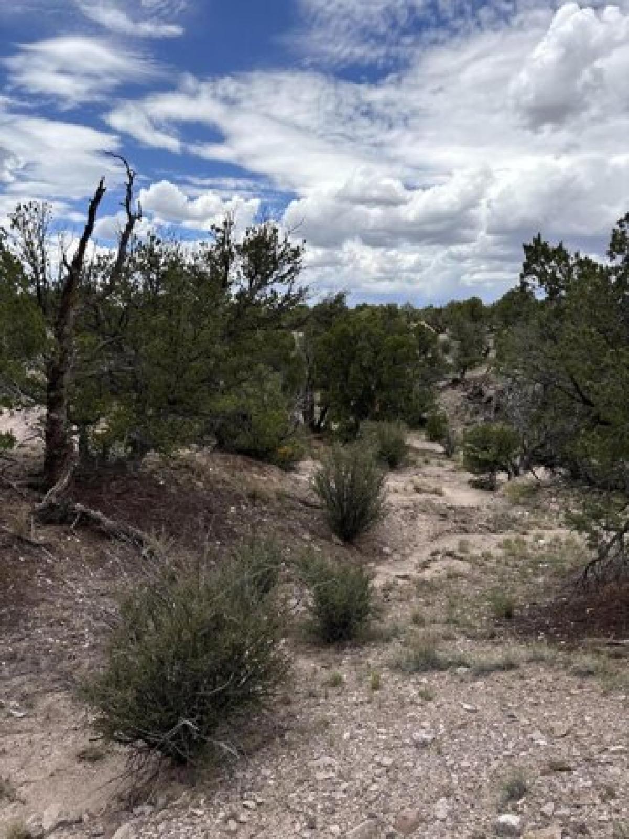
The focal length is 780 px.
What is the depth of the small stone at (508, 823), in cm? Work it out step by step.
Endpoints: (494, 825), (521, 825)
True size ≈ 14.5 cm
Size in pixels = 521 - 494 = 27 px
Distance from the camera = focal length × true size / size in pixels = 780 × 14.5 / 27 = 418.9 cm
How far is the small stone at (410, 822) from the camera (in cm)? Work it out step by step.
Endpoints: (395, 821), (421, 821)
True size ≈ 15.1 cm
Size in pixels = 421 - 395 = 26 px
Distance from the camera = focal length × true size / size in pixels = 780 × 15.1 / 26 = 453.0 cm
